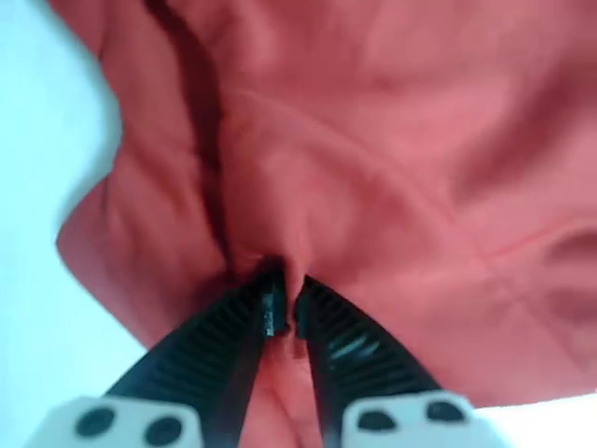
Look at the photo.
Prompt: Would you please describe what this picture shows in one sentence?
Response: The picture shows a close-up of a gripper with two dark fingers pinching a piece of wrinkled red fabric that lies on a pale surface.

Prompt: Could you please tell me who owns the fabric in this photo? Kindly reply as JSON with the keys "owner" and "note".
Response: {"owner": null, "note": "Sorry, the photo does not show who owns the fabric, so I can't tell."}

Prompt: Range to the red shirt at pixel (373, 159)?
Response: It's 124 millimeters away.

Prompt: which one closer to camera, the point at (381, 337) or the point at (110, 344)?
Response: Closer: the point at (381, 337)

